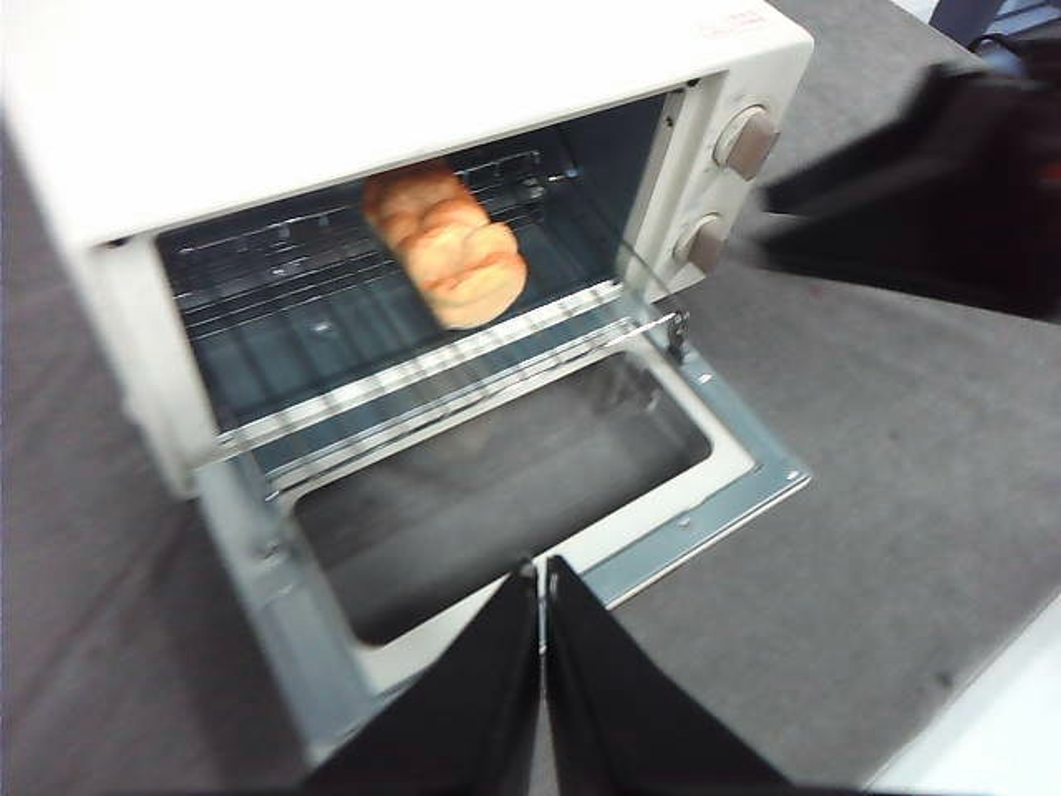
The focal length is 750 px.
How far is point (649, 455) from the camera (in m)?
0.47
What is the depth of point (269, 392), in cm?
39.3
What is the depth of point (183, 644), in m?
0.36
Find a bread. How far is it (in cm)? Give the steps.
Position in the image: (445, 247)
Endpoints: (402, 269), (485, 210)
Size in pixels = sqrt((485 - 402)**2 + (269 - 210)**2) = 102 px
Actual size ~ 5.3 cm
Depth = focal length * actual size / size in pixels = 750 * 5.3 / 102 = 39.0 cm
